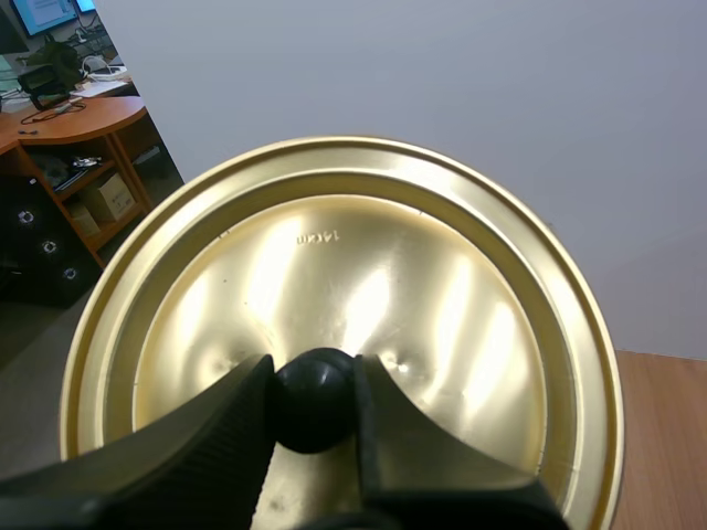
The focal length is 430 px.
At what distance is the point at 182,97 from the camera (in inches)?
19.68

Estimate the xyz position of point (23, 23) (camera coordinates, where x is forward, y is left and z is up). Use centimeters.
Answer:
(212.9, 168.1, 119.9)

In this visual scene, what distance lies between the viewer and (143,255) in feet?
0.503

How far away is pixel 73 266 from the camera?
2.043 m

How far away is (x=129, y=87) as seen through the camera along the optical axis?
2203 mm

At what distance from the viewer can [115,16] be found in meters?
0.451

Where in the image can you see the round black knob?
(312, 407)

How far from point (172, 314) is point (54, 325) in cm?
226.4

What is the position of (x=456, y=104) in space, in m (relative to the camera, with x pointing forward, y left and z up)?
(0.419, -0.093, 0.157)

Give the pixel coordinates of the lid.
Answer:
(442, 287)

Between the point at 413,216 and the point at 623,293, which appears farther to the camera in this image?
the point at 623,293

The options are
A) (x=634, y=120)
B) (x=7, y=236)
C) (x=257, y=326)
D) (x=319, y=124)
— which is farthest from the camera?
(x=7, y=236)

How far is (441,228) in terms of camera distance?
15.3 centimetres

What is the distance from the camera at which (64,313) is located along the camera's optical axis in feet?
6.598

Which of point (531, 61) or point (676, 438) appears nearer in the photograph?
point (531, 61)

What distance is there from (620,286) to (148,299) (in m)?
0.525

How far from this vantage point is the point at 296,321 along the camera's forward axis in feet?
0.484

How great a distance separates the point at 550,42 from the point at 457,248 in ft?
1.007

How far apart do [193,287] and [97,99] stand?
95.42 inches
